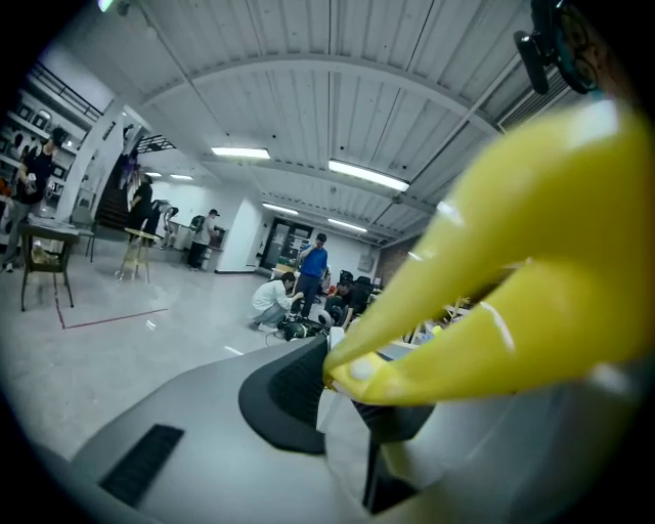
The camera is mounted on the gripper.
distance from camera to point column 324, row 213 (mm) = 4704
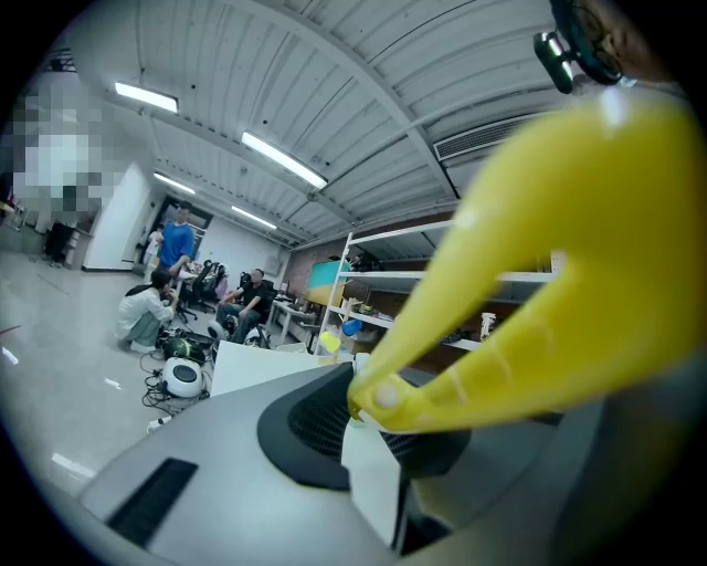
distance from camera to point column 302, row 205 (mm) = 3306
